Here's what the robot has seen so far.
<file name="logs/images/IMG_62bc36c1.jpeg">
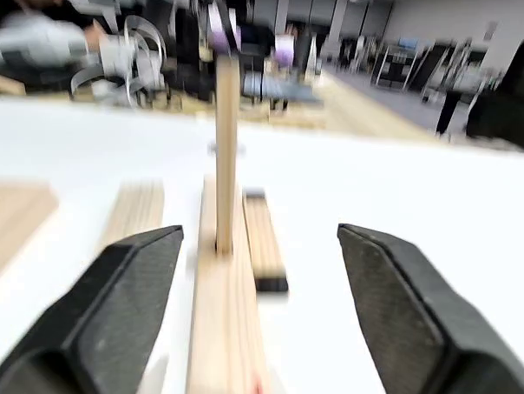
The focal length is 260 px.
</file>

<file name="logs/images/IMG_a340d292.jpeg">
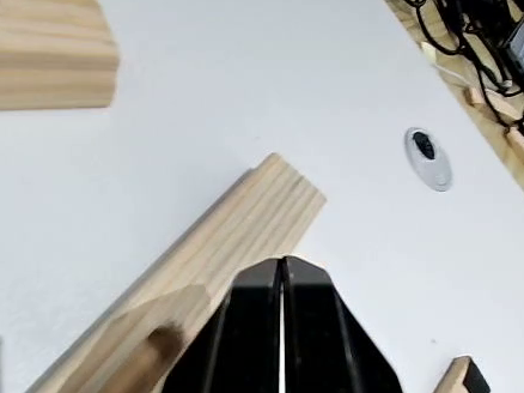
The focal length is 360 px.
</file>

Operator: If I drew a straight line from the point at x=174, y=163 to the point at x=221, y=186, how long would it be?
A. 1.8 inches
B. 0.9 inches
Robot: B.
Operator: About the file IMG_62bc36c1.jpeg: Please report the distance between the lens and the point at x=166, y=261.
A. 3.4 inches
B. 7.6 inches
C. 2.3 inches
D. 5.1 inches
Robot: A.
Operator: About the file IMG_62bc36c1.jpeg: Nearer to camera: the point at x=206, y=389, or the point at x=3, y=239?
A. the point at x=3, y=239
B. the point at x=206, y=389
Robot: B.
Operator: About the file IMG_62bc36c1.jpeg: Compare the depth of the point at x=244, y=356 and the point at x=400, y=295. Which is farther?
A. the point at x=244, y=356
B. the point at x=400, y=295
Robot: A.
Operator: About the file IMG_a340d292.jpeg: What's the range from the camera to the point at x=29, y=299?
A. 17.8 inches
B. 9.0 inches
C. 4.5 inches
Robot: C.
